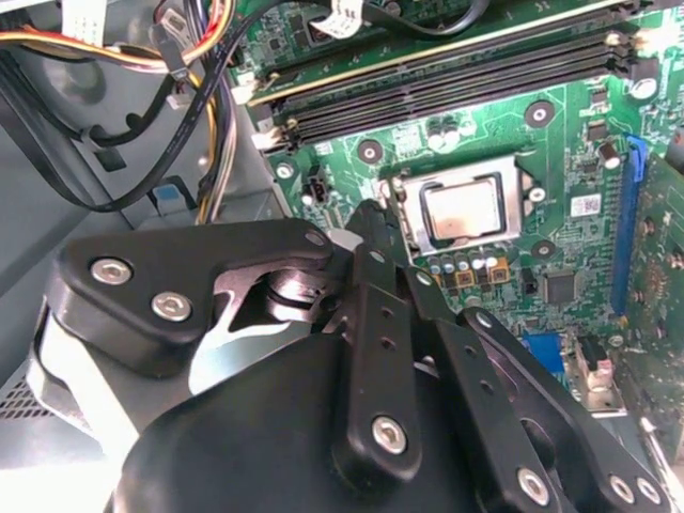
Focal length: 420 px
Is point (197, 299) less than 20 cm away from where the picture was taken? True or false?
true
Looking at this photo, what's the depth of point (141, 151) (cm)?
approximately 23.2 cm
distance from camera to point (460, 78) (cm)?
approximately 17.2 cm
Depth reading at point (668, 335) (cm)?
approximately 18.1 cm
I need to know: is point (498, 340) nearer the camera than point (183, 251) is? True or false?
false
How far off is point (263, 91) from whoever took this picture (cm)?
approximately 16.2 cm
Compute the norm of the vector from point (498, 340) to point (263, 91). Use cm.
approximately 12.2 cm
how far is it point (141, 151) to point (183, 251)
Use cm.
approximately 17.4 cm
